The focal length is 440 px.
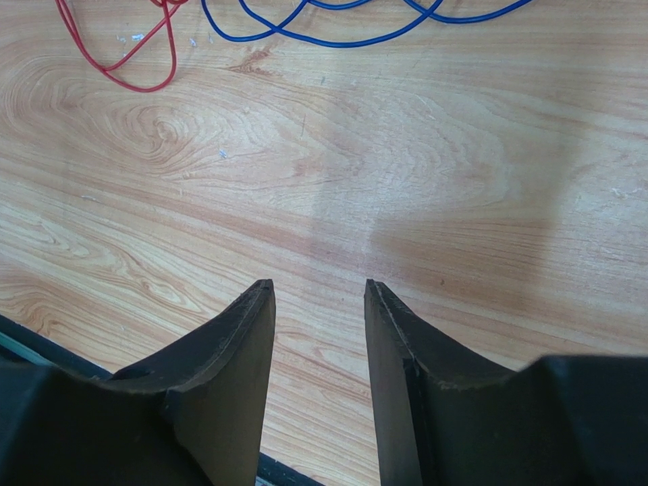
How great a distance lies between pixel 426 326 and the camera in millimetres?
101

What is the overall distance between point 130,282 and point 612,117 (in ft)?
0.835

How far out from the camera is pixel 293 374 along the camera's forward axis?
22.1cm

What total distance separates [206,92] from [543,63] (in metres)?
0.147

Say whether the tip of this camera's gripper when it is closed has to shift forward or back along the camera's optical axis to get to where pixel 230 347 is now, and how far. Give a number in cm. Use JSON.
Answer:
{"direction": "back", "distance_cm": 6.3}

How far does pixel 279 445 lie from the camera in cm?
23.6

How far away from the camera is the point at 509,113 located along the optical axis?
15.4 cm

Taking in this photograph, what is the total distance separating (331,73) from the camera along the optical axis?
180mm

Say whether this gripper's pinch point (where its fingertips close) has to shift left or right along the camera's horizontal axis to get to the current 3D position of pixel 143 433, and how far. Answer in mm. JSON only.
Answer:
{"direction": "left", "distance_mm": 19}

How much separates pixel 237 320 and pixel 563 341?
0.124 metres

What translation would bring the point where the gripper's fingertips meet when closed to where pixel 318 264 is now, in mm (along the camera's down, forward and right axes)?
(-7, 52, 0)

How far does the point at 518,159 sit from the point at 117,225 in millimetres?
221

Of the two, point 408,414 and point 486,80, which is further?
point 486,80

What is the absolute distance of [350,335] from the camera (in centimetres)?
20.1

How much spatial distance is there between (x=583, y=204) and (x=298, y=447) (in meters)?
0.178

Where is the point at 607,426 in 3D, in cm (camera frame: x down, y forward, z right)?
(1.3, 3.1, 2.0)

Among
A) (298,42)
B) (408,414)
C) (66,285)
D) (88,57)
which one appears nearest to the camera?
(408,414)

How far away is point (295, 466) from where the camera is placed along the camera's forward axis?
0.233 m

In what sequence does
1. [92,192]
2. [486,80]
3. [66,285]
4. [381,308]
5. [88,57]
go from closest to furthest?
1. [381,308]
2. [486,80]
3. [88,57]
4. [92,192]
5. [66,285]

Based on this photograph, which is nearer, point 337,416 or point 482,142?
point 482,142

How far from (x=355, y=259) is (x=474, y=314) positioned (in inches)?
2.13

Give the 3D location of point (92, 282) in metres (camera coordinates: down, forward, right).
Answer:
(0.026, 0.282, -0.152)

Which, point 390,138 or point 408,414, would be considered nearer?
point 408,414

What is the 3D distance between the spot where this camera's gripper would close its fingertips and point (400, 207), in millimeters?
54

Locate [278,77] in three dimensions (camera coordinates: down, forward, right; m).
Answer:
(-0.073, 0.192, -0.020)

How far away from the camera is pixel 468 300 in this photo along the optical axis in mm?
173

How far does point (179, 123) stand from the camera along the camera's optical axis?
22.2cm
